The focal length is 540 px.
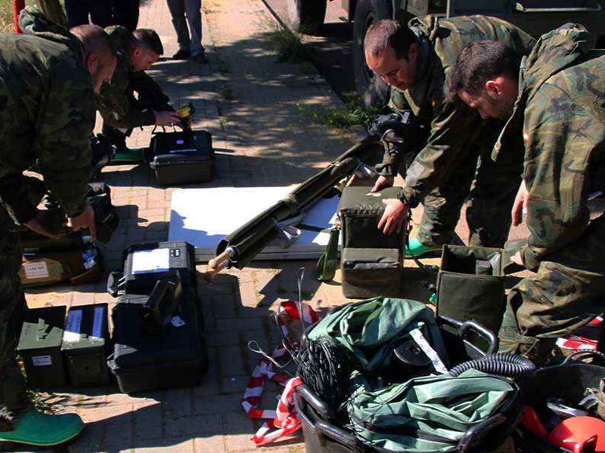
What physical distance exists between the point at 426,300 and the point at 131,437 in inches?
79.6

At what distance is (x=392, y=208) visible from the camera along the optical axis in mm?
3339

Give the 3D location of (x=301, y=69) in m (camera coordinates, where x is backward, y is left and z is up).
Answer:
(-8.17, 0.02, 2.38)

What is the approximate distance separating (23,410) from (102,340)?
467mm

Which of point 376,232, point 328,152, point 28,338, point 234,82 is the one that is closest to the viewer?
point 28,338

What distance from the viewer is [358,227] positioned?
137 inches

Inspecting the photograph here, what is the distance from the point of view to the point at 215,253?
3.76 m

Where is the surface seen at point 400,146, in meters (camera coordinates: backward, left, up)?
(-3.63, -0.64, 0.53)

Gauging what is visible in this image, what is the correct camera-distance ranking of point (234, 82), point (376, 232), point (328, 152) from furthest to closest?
point (234, 82) → point (328, 152) → point (376, 232)

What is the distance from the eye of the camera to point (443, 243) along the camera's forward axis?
393 cm

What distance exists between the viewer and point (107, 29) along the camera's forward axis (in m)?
4.59

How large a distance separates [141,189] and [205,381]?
2.52 metres

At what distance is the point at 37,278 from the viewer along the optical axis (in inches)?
136

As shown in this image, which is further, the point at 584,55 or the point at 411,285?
the point at 411,285

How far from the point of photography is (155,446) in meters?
2.50

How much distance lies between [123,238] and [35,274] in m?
0.82

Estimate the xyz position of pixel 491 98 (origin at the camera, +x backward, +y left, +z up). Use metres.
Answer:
(-2.52, -0.85, 0.58)

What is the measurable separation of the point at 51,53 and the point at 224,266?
5.51 feet

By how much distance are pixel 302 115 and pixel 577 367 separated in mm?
4790

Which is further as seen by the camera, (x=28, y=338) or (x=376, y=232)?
(x=376, y=232)

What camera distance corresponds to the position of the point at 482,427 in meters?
1.79

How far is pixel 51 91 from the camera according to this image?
2259 millimetres

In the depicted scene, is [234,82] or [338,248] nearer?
[338,248]
